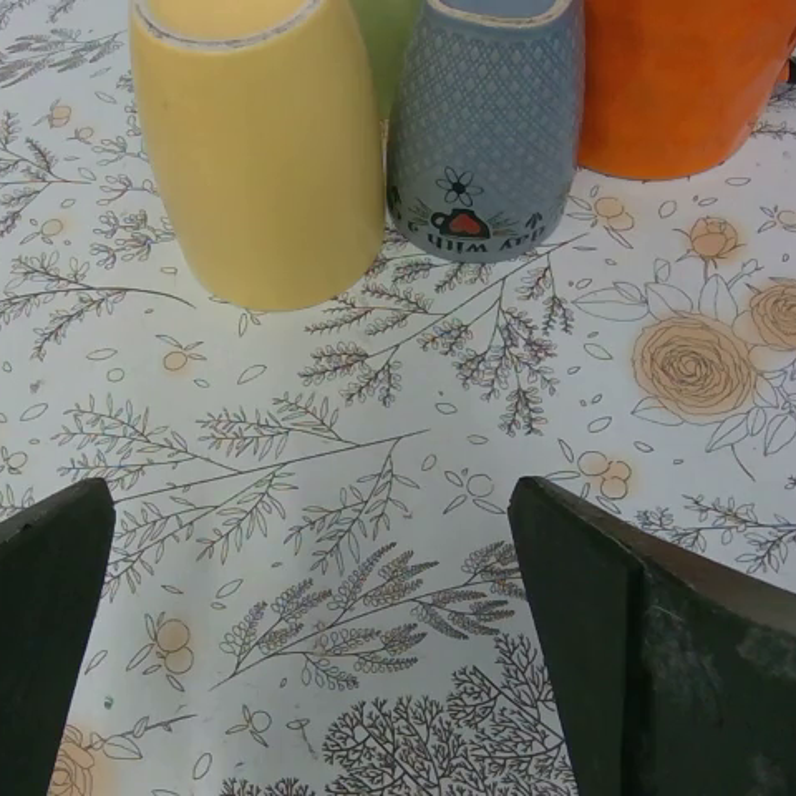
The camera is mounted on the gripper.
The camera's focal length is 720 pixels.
If this photo were printed mirror-reversed across a two-page spread, which page would the yellow cup be on, right or left? Format: JSON
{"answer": "right"}
Assuming grippers parked at each side edge of the image and the closer one picks things up, will the left gripper pick up the yellow cup? Format: JSON
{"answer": "yes"}
